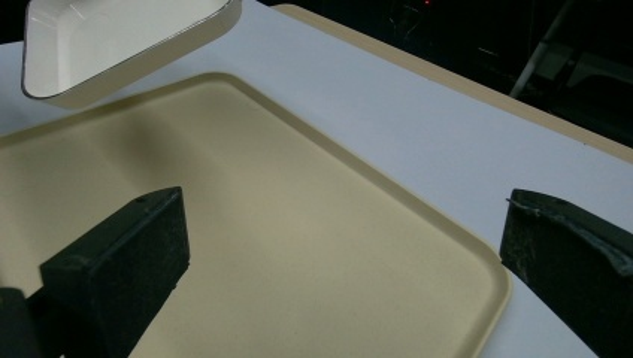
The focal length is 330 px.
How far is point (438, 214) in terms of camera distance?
0.263 meters

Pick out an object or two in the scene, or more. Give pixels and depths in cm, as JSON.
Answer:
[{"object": "dish", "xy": [112, 38], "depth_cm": 24.8}, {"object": "tray", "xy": [262, 224], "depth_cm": 25.2}]

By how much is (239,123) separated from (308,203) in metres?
0.129

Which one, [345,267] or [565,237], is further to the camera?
[345,267]

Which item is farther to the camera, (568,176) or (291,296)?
(568,176)

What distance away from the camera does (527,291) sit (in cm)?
23.3

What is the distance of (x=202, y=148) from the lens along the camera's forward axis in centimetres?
30.8

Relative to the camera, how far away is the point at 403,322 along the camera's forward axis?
0.681ft

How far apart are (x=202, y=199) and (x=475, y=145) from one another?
28.8 centimetres

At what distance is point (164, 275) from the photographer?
7.9 cm

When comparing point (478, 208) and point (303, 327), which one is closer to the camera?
point (303, 327)

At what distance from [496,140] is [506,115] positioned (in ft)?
0.209

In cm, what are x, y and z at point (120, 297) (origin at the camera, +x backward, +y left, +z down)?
(-6.3, 3.8, 2.3)

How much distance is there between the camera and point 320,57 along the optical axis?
1.565 ft

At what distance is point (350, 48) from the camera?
51.0cm

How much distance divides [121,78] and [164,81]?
8.35 inches

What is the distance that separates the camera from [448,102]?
41.6 cm

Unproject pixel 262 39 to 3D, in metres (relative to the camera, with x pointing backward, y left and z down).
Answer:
(-0.504, 0.084, -0.217)
